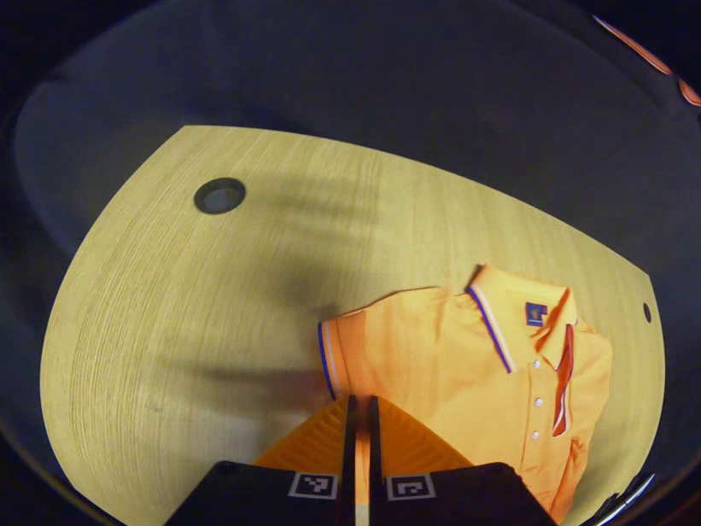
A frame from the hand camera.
Query: What is the depth value of the sleeve at <335, 355>?
Result: From where the picture was taken, the sleeve at <335, 355> is about 15.1 centimetres away.
Query: The spot at <189, 407> nearer to the lens than the spot at <489, 298>? Write 1 for yes and 0 for no.
Result: 1
Query: How much distance separates the camera from the table at <200, 312>?
Result: In this image, the depth of the table at <200, 312> is roughly 20.2 centimetres.
Query: How far off is the spot at <313, 232> from whoever took this picture?
Result: The depth at the spot at <313, 232> is 26.6 centimetres.
Query: Compare the spot at <382, 207> with the spot at <259, 296>: which one is closer to the camera?
Result: Comparing the spot at <382, 207> and the spot at <259, 296>, the smaller distance from the camera belongs to the spot at <259, 296>.
Query: i need the depth for the spot at <267, 117>
Result: Relative to the camera, the spot at <267, 117> sits at a depth of 31.2 centimetres.
